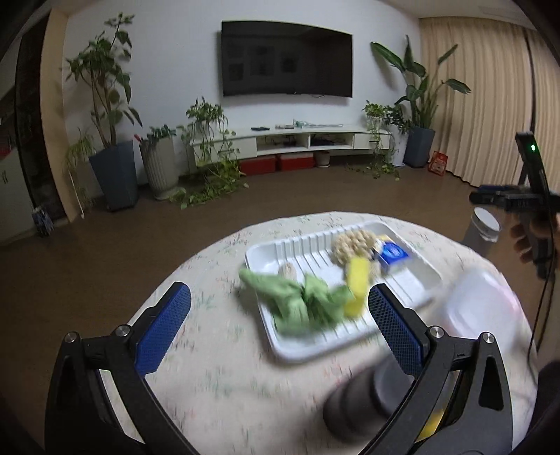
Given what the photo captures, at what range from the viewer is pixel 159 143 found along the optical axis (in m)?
1.35

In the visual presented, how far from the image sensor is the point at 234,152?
1.62 metres

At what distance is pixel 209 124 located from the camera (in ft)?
4.90

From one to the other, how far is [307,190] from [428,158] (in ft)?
6.47

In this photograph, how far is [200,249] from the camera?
1.12 m

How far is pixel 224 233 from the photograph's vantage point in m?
1.23

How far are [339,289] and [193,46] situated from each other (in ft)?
6.96

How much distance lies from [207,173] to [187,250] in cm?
82.1

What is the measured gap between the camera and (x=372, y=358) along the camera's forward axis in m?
0.20

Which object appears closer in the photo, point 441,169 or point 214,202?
point 214,202

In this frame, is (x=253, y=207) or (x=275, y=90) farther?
(x=275, y=90)

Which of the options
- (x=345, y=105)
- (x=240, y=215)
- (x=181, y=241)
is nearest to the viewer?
(x=181, y=241)

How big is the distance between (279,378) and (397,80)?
3048 mm

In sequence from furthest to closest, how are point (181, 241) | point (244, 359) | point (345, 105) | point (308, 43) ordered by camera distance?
point (345, 105) > point (308, 43) > point (181, 241) > point (244, 359)

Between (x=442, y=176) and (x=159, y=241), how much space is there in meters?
3.05

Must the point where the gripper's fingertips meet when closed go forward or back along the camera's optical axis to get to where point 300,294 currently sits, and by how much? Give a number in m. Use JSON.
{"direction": "forward", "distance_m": 0.106}

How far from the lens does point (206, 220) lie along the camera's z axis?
1.35 m

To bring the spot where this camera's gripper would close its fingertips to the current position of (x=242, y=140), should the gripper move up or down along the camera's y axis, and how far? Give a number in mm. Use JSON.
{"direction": "up", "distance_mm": 698}

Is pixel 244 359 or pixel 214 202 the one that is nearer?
pixel 244 359

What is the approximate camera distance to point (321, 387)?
18.0 centimetres

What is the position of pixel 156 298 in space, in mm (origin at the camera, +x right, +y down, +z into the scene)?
(-185, 113, 278)

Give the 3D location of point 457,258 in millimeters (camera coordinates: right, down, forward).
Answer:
(371, 71, 329)

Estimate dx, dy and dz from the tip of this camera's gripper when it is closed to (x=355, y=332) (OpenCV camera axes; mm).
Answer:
(85, 86, 77)

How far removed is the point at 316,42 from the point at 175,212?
2.02 metres

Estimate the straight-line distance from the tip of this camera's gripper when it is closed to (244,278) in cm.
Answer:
14.4

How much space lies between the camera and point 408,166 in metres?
2.31

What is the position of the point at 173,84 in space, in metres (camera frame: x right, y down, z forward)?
(-0.904, -1.207, 1.421)
